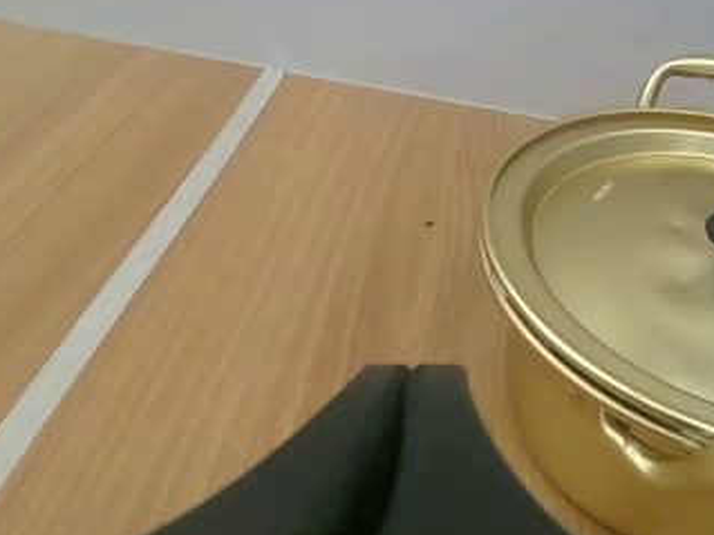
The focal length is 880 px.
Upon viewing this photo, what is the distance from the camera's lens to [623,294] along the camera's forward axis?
242mm

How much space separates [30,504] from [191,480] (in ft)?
0.140

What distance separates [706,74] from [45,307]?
263 mm

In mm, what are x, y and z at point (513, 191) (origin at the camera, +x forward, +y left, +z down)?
(280, -51, -25)

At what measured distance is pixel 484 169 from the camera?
1.395ft

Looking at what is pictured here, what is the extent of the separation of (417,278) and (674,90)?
19.4cm

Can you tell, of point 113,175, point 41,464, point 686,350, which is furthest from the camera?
point 113,175

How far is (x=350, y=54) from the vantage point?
1.564ft

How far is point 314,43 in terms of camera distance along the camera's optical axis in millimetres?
477

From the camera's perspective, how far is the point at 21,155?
40.6 cm

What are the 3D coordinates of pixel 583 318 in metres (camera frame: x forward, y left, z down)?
(0.236, -0.062, 0.014)

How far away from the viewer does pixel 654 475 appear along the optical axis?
22.1cm

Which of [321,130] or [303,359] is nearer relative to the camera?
[303,359]

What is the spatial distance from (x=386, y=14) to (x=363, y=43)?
23 millimetres

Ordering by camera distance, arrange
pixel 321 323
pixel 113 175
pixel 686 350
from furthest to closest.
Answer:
pixel 113 175 → pixel 321 323 → pixel 686 350

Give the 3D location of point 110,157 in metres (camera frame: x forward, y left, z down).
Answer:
(0.409, 0.108, -0.050)

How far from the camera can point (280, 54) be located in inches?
19.17

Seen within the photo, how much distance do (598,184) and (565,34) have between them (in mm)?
173

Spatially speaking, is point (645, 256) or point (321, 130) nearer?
point (645, 256)

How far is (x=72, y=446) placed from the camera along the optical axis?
284 millimetres

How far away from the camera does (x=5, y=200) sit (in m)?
0.379

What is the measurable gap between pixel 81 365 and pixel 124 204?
0.305ft
